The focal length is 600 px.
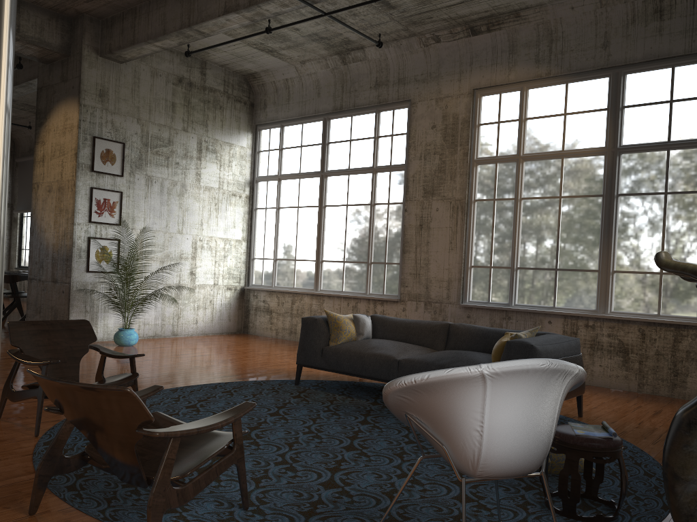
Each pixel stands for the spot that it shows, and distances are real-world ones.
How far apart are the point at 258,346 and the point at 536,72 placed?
625cm

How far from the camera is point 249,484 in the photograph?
3735 mm

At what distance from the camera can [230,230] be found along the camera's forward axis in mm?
12189

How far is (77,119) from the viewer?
9.65 m

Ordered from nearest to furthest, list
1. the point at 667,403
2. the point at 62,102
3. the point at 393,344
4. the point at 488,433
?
the point at 488,433 → the point at 393,344 → the point at 667,403 → the point at 62,102

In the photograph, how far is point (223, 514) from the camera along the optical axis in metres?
3.26

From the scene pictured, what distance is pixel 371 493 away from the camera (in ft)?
12.2

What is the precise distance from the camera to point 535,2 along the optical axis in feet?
27.5

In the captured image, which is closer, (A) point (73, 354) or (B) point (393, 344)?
(A) point (73, 354)

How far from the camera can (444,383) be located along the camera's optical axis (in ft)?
8.26

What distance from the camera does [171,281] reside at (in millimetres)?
11138

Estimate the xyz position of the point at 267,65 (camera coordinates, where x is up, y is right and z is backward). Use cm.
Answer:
(412, -155, -1156)

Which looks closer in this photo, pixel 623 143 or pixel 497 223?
pixel 623 143

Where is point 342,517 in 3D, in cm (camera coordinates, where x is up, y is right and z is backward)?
(-130, -4, -331)

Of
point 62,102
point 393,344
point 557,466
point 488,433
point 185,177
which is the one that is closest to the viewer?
point 488,433

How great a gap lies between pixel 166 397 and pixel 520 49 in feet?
23.0

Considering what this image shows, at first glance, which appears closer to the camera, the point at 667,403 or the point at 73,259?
the point at 667,403

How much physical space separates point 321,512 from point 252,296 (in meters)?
9.27

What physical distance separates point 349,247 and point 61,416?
659 centimetres

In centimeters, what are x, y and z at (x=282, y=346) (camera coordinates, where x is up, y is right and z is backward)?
(-118, -117, -1065)

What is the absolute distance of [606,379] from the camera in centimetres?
811

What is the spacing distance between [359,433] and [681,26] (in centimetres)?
666

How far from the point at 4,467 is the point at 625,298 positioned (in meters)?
7.31
